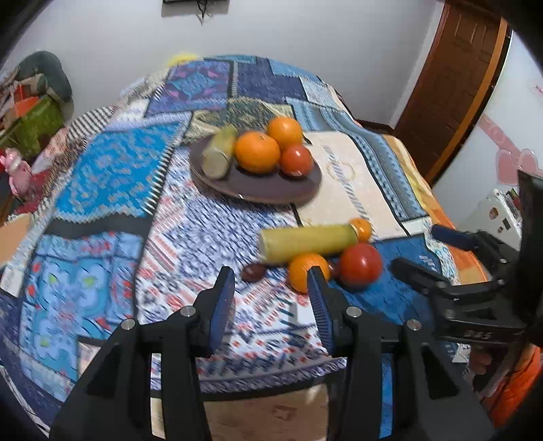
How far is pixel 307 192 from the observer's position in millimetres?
265

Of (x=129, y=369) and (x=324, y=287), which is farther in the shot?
(x=324, y=287)

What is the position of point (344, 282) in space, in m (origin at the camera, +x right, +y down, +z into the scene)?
(0.070, 0.061, 0.188)

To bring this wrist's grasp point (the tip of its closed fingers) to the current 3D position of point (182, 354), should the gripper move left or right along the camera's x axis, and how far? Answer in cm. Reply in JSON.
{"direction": "left", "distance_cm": 2.9}

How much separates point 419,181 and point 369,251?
0.29 m

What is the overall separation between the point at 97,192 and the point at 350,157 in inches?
16.56

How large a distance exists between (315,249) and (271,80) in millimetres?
536

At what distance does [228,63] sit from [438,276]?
708mm

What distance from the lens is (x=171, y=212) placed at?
8.67 inches

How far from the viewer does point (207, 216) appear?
0.728ft

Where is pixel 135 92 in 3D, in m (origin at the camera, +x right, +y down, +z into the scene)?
(-0.434, -0.401, 0.463)

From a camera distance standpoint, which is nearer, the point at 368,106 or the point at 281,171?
the point at 281,171

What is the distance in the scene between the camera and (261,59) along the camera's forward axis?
23.25 inches

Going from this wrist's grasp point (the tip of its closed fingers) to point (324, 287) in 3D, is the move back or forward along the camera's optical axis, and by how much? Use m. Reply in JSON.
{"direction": "back", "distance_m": 0.037}

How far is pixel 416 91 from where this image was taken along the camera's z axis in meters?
1.46

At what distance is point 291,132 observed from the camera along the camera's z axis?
0.955 ft

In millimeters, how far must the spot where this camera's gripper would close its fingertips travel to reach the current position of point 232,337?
59

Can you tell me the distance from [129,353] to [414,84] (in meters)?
2.53

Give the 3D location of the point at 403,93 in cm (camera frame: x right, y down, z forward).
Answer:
(142.2, -136.3, 162.5)

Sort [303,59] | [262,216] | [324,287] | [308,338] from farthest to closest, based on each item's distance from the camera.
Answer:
1. [303,59]
2. [262,216]
3. [308,338]
4. [324,287]

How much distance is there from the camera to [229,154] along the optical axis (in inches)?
9.64

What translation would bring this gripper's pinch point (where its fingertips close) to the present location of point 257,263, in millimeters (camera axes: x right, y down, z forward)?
(-14, 6, 57)

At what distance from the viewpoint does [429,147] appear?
4.937 ft

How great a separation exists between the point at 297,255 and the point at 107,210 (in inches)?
8.97

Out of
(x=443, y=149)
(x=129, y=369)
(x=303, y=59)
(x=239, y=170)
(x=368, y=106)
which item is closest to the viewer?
(x=129, y=369)

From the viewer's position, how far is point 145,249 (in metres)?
0.17

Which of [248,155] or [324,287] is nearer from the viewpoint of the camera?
[324,287]
